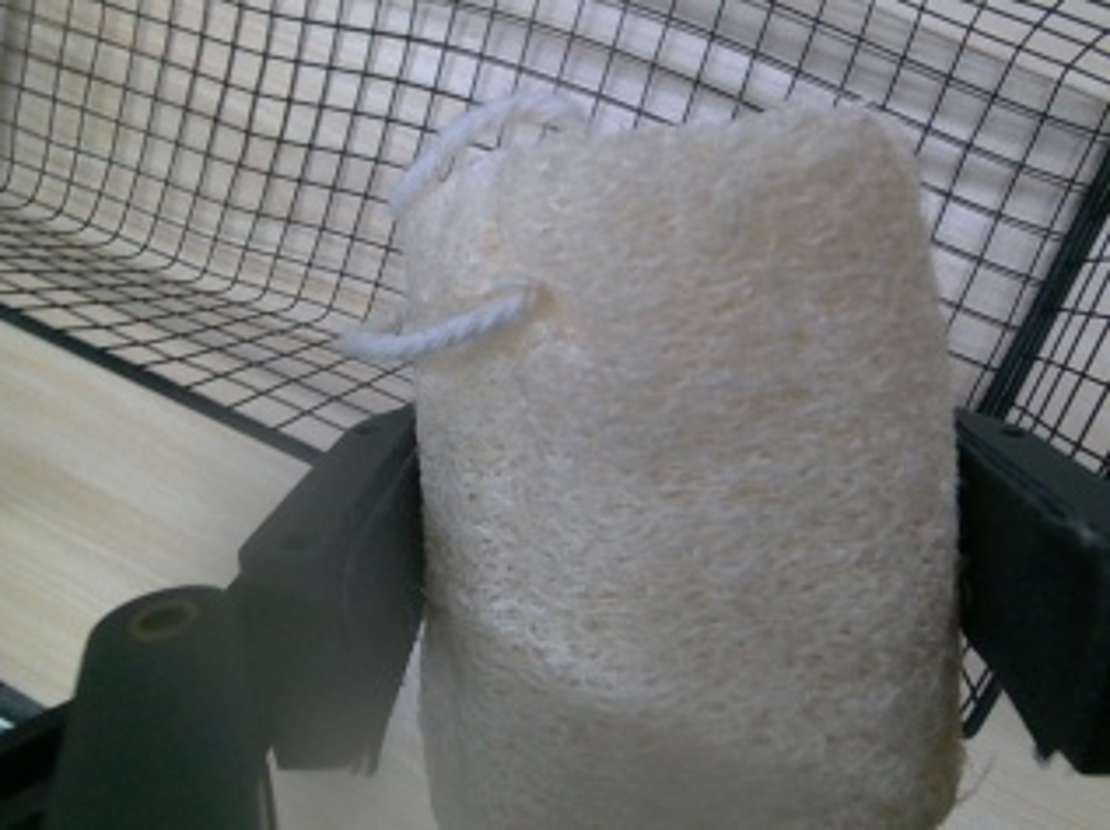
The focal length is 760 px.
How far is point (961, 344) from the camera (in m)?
0.209
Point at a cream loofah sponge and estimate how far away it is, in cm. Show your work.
Position in the image: (695, 478)
Edges: (420, 469), (952, 459)
Size in the image = √((952 − 420)² + (469 − 459)²) = 532 px
Actual size ≈ 5.4 cm
Distance from the camera = focal length × actual size ÷ size in the image = 760 × 5.4 ÷ 532 = 7.7 cm
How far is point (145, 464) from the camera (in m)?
0.289
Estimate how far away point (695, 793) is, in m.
0.075
